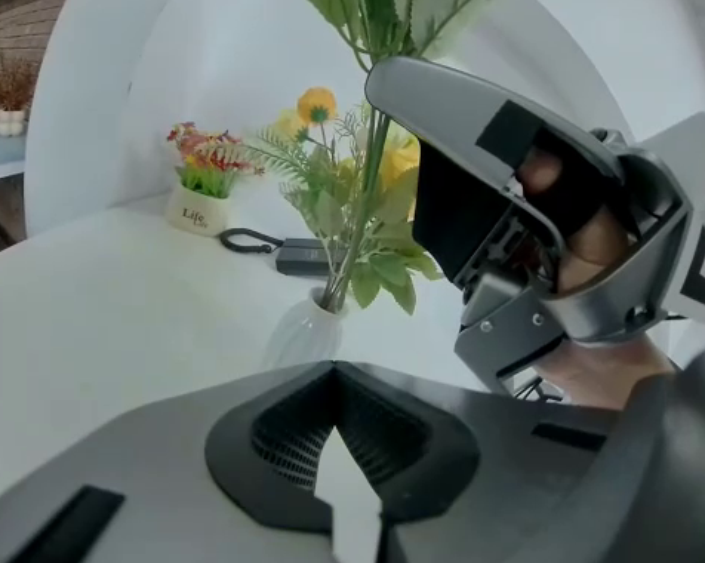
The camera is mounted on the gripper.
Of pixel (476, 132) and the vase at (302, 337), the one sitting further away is the vase at (302, 337).
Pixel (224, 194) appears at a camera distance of 0.360 m.
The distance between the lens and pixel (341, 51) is 0.312 m.
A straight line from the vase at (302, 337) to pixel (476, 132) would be 0.170 m long.
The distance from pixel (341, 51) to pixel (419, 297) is 0.620 m.
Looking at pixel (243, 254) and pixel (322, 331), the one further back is pixel (243, 254).
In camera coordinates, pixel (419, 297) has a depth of 0.612 m.
